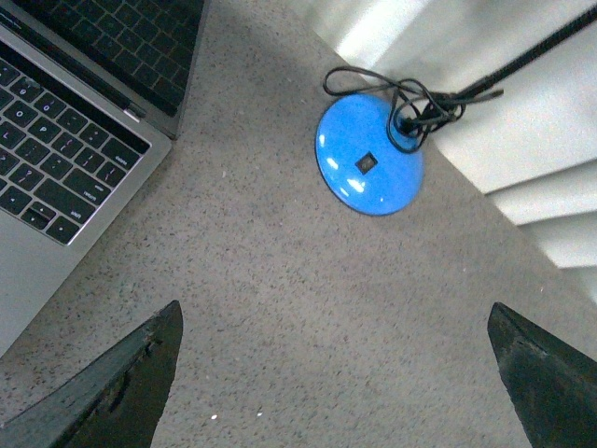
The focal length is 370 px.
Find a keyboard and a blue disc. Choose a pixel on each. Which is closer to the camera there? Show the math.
Keyboard: pixel (65, 153), depth: about 28.4 cm
Blue disc: pixel (374, 177), depth: about 38.2 cm
Comparison: 28.4 < 38.2
Closer to the camera: keyboard
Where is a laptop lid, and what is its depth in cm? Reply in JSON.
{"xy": [131, 49], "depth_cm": 31.9}
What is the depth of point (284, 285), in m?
0.35
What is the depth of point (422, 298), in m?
0.41
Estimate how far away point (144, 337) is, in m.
0.08
